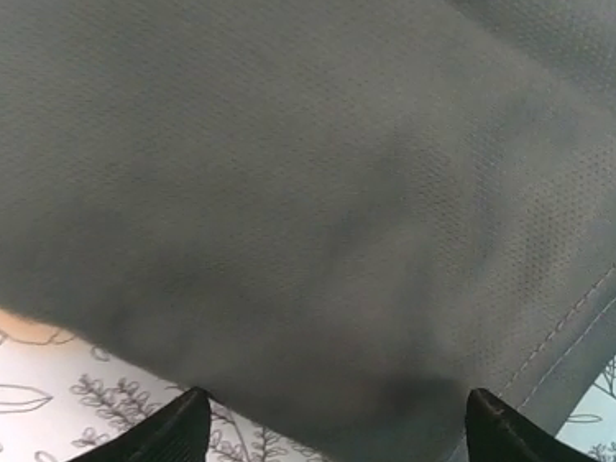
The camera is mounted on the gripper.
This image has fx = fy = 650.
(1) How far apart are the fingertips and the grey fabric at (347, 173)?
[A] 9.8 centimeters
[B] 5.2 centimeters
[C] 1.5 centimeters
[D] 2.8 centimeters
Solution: [B]
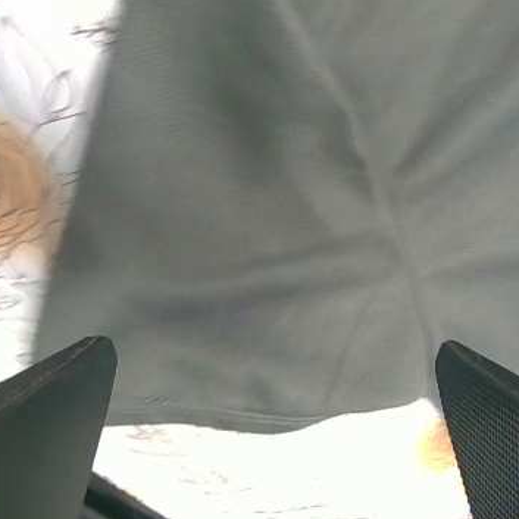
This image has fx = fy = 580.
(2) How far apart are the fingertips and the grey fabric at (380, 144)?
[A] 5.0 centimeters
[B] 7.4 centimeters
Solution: [B]
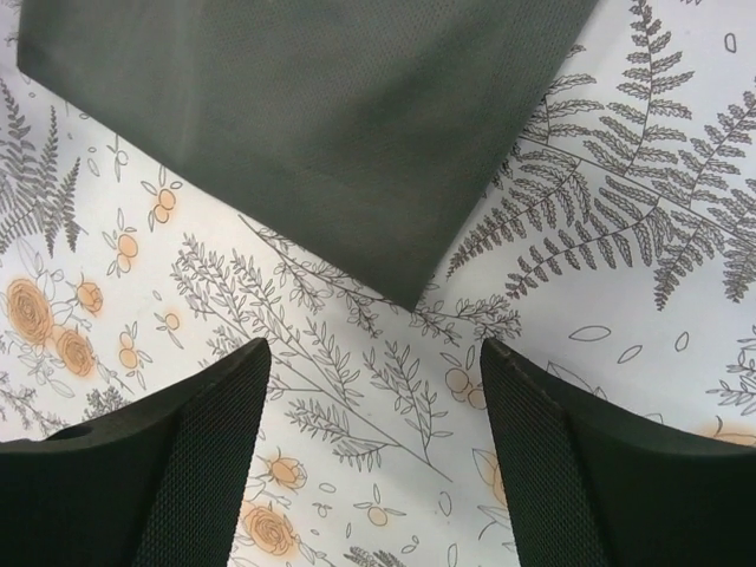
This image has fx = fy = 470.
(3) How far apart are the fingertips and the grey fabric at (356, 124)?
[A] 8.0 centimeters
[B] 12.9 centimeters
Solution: [A]
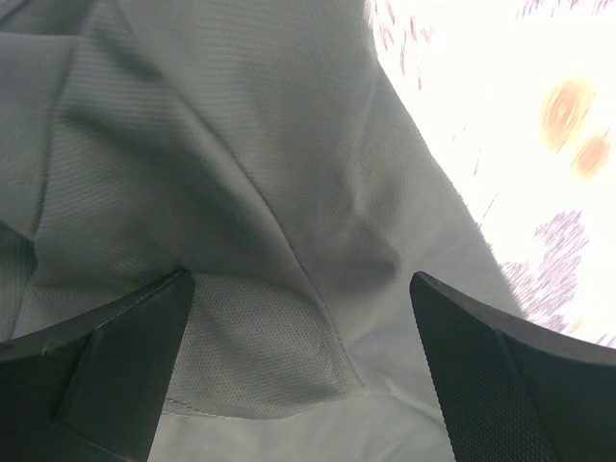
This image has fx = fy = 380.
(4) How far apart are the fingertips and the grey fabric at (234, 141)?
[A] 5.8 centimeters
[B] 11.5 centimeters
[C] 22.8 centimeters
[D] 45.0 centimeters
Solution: [A]
